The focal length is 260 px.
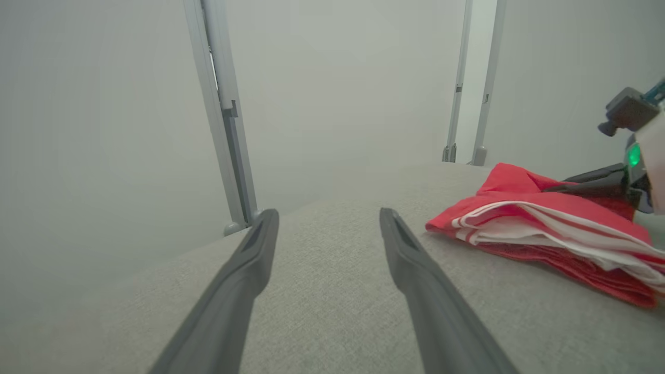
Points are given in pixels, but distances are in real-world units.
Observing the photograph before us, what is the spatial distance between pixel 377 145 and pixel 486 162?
21.28 inches

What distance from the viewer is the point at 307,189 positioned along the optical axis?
28.03 inches

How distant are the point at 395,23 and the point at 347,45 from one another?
215 mm

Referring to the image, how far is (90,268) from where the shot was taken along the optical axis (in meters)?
0.421

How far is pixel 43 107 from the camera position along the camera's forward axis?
341 mm

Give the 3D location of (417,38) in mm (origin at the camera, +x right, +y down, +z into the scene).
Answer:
(291, -477, 850)

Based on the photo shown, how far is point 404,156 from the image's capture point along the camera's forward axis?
3.187ft

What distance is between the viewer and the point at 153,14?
1.314ft

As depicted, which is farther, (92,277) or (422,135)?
(422,135)

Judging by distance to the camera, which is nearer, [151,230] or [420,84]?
[151,230]

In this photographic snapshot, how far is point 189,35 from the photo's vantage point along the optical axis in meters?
0.443

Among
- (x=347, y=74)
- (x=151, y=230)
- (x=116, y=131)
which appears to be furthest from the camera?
(x=347, y=74)

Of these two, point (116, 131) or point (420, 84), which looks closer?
point (116, 131)

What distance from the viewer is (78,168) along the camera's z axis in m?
0.383

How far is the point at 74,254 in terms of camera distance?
1.317 feet

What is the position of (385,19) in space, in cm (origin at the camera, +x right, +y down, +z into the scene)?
(15.8, -46.9, 73.5)

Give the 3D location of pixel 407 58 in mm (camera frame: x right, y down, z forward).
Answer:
(253, -404, 840)

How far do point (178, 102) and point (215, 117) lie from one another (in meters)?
0.070

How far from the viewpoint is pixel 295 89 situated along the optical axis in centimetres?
61.2

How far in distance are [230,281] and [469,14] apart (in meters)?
1.260

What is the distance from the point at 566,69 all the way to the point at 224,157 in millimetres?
1025

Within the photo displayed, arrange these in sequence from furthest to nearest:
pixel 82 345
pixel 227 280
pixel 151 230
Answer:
pixel 151 230 → pixel 82 345 → pixel 227 280

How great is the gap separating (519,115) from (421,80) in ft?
1.251
